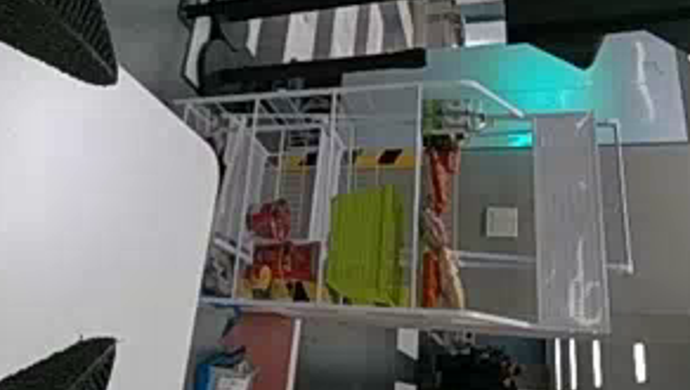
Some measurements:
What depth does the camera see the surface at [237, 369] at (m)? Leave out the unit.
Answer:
2.09
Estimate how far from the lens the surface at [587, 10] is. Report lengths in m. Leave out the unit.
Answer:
1.68
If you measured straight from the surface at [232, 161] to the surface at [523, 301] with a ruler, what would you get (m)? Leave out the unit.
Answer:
1.28
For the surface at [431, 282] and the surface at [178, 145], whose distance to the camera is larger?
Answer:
surface at [431, 282]
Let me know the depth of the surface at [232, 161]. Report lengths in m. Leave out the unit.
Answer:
2.05
